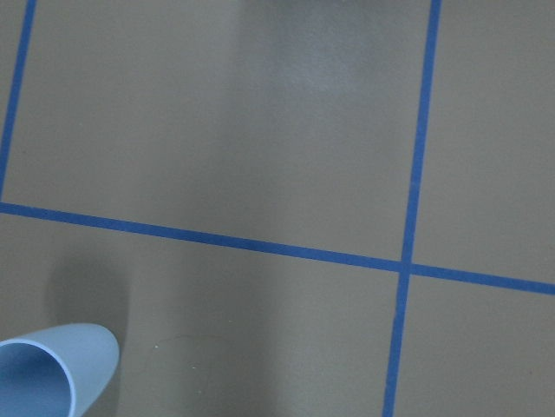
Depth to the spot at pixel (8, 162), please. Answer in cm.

Depth: 39.3 centimeters.

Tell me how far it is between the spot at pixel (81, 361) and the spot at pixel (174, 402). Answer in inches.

Somewhere around 4.4 inches.

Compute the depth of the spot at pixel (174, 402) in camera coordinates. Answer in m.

It's roughly 0.378 meters from the lens.

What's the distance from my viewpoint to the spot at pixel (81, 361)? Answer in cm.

Looks like 30.7 centimeters.

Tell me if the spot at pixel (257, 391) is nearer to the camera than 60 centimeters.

Yes.

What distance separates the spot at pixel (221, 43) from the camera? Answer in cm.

The camera is 39.5 centimeters from the spot at pixel (221, 43).

